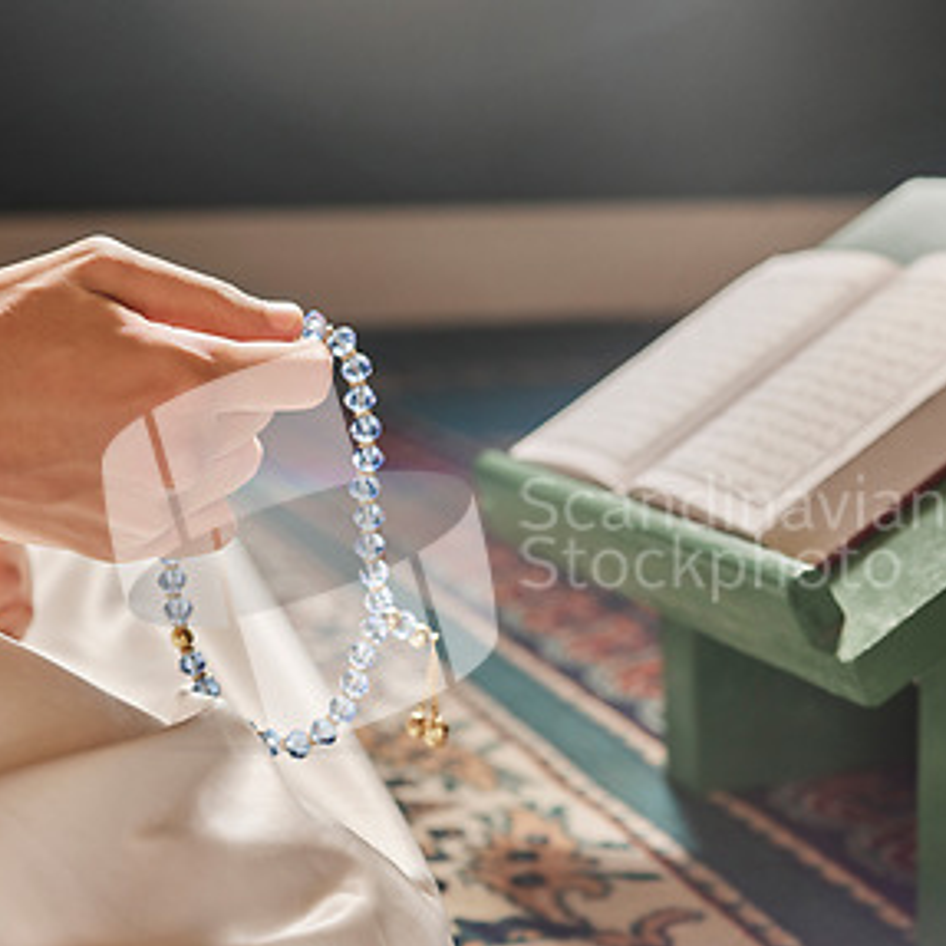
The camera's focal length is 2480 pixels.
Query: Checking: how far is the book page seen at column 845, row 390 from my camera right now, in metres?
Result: The depth is 1.101 m.
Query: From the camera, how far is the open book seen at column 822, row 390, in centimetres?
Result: Roughly 111.4 cm.
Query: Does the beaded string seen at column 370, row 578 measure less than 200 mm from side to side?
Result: yes
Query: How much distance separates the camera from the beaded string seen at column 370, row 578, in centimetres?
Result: Around 87.5 cm.
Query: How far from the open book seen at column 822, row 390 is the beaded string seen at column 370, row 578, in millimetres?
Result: Just about 315 mm.
